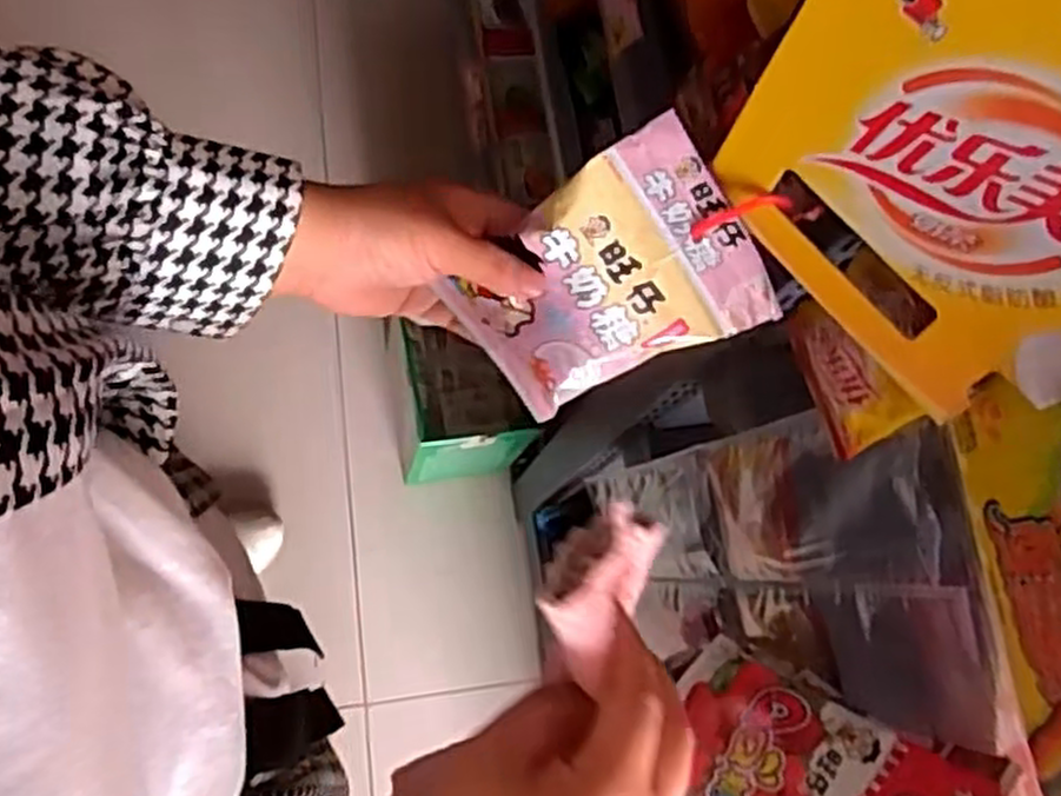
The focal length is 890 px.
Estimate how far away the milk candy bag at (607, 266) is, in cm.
44.9
